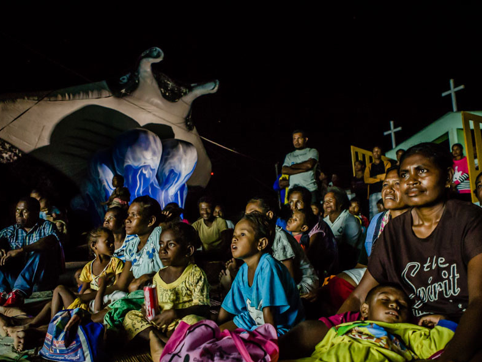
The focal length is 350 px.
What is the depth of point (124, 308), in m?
2.465
